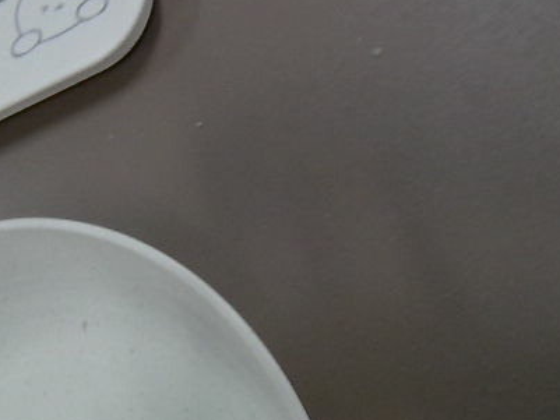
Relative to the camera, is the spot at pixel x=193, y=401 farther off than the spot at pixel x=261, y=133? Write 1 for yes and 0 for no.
0
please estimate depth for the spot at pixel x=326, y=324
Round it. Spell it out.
Twenty-three centimetres.
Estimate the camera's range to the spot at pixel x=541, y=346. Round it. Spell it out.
Twenty centimetres.
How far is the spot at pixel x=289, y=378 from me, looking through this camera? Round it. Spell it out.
Twenty-two centimetres.
